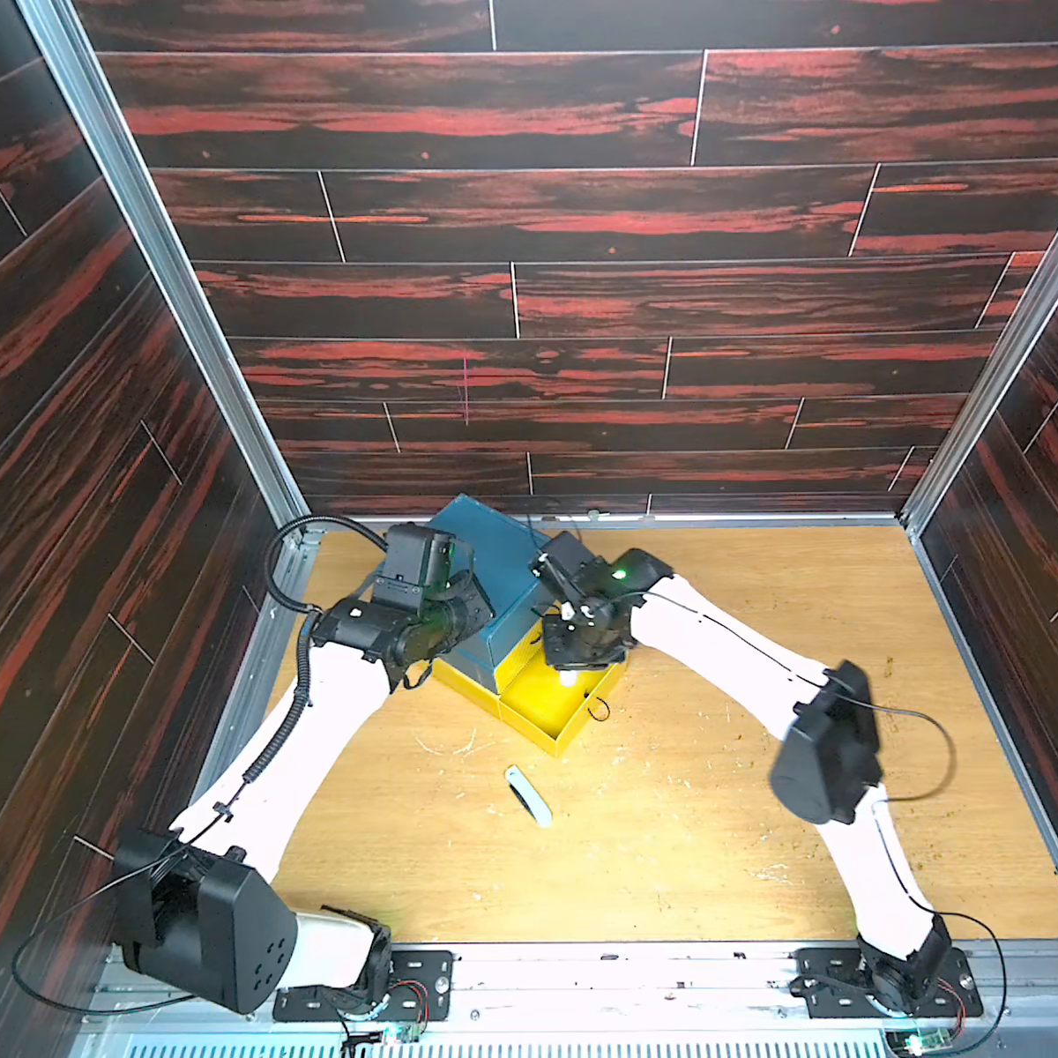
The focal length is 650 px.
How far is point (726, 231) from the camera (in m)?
0.830
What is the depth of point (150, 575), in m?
0.855
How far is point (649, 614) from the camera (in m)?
0.612
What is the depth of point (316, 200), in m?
0.814
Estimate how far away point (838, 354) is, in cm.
97.0
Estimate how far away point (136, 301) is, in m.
0.828
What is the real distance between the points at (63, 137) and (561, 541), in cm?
72.0
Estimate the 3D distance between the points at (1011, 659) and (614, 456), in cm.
70.9
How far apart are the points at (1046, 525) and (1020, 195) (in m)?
0.431
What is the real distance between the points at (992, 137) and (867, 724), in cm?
72.3
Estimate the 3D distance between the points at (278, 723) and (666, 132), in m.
0.754
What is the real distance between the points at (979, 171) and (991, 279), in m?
0.158
